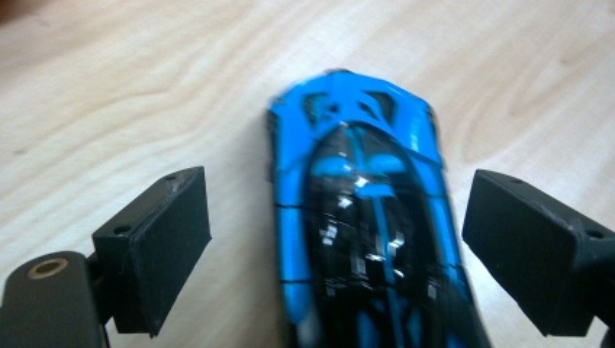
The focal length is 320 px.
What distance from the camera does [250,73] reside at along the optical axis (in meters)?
0.155

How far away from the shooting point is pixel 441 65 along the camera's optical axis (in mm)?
164

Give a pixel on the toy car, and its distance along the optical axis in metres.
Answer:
[366, 218], 0.101 metres

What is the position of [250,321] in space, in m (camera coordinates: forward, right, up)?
(0.118, -0.022, -0.055)

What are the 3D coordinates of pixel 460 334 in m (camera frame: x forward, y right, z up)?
(0.092, 0.045, -0.047)

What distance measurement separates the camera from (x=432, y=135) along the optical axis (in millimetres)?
122

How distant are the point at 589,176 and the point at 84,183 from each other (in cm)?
22.8

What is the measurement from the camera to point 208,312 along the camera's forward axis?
0.118m

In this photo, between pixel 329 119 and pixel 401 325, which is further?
pixel 329 119

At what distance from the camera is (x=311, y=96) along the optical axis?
0.128 m

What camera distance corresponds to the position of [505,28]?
0.578 ft

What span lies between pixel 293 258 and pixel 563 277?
68mm

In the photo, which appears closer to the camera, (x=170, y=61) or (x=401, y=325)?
(x=401, y=325)

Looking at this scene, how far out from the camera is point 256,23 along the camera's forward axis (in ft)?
0.543

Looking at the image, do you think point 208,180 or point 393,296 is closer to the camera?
point 393,296

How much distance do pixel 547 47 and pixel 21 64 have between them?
27.1 centimetres

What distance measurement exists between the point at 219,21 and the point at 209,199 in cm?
9.7

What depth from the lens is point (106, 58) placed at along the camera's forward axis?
0.152 m
